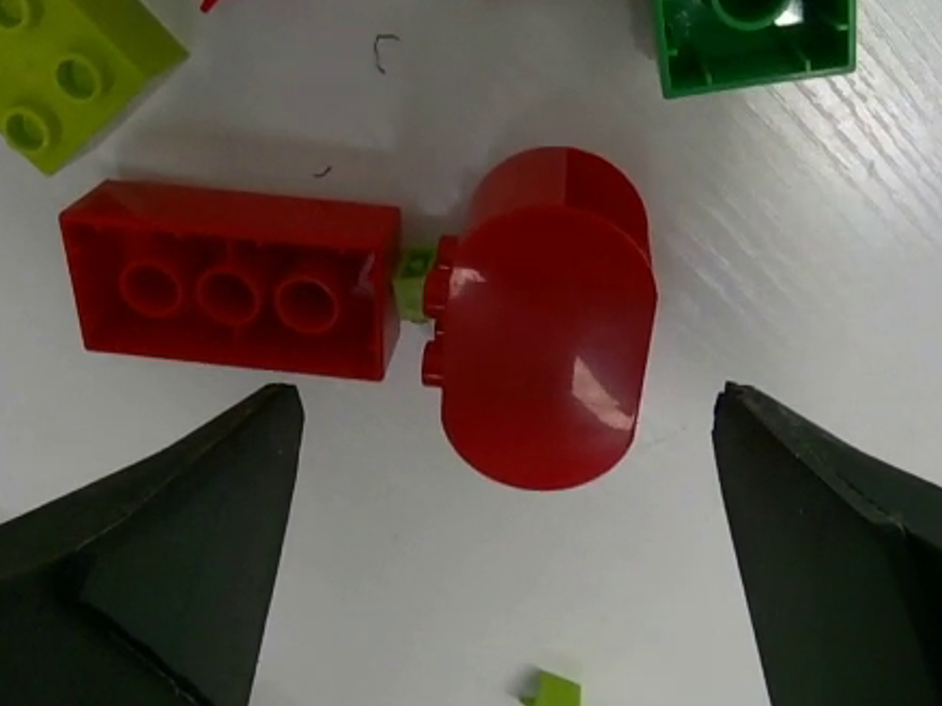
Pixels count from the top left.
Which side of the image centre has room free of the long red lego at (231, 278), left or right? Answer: right
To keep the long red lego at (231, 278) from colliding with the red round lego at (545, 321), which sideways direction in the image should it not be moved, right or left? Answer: right
